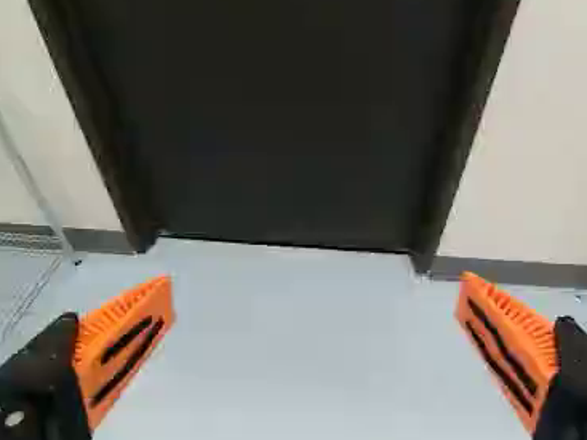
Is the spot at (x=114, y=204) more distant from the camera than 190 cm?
no
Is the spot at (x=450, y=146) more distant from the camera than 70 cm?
yes
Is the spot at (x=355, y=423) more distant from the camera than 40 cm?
yes
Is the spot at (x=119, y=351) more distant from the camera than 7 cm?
yes
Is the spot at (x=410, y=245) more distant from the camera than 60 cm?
yes
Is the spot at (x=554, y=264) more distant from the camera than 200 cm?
no
